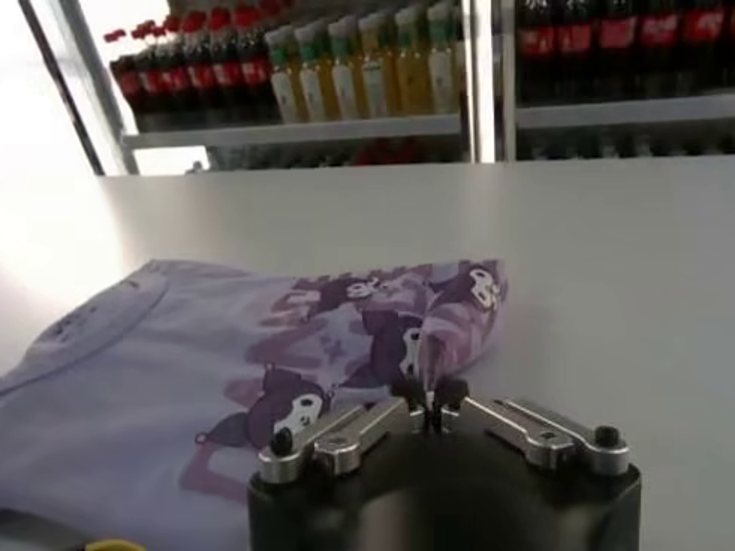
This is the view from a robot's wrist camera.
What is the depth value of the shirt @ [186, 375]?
27.7 centimeters from the camera.
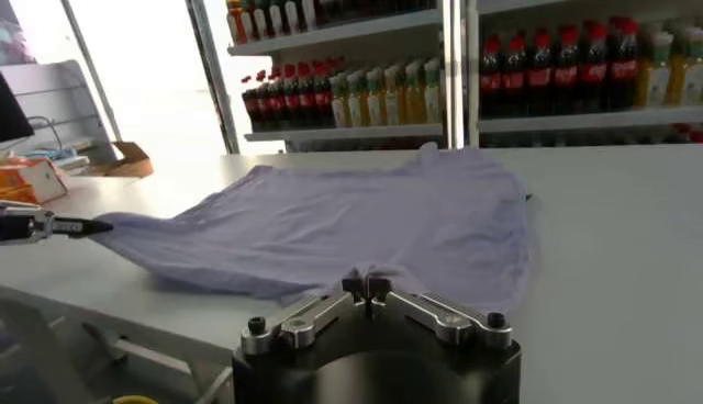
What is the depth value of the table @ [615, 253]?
38.2 centimeters from the camera.
